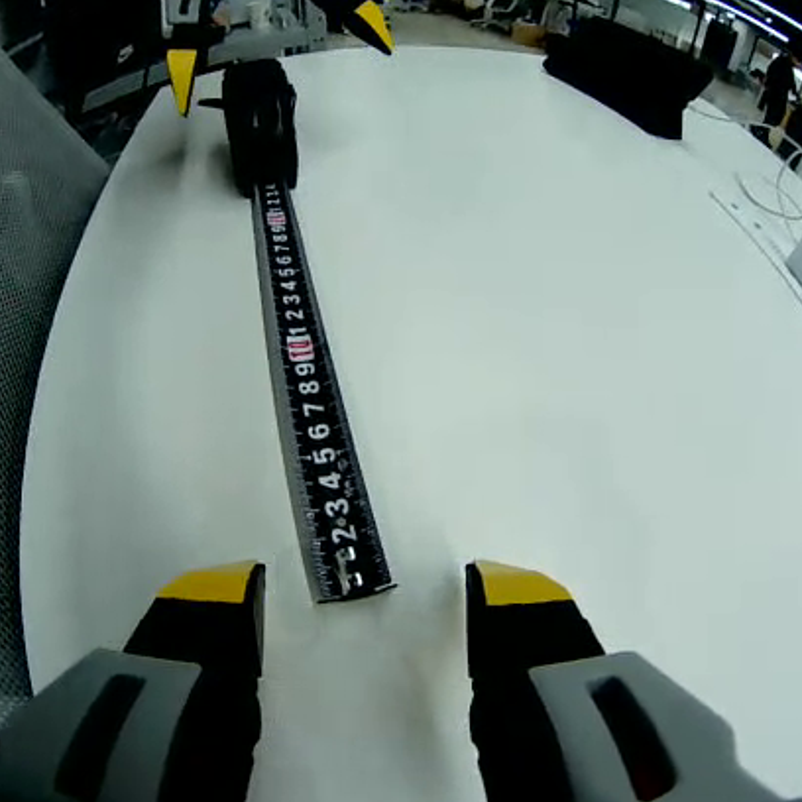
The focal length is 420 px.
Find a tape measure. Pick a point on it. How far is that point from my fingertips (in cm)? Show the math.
Where the fingertips would meet: at (364, 560), depth: about 12.5 cm
Tape measure: at (343, 551), depth: about 12.9 cm
Ahead = object depth - fingertip depth = 12.9 - 12.5 = 0.4 cm
Right of the fingertips: about -0.7 cm
Down from the fingertips: about -0.2 cm
Straight-line distance = sqrt(ahead^2 + right^2 + down^2) = sqrt(0.4^2 + (-0.7)^2 + (-0.2)^2) = 0.8 cm
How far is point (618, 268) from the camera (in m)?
0.217
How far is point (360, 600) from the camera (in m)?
0.130
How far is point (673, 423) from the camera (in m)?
0.159
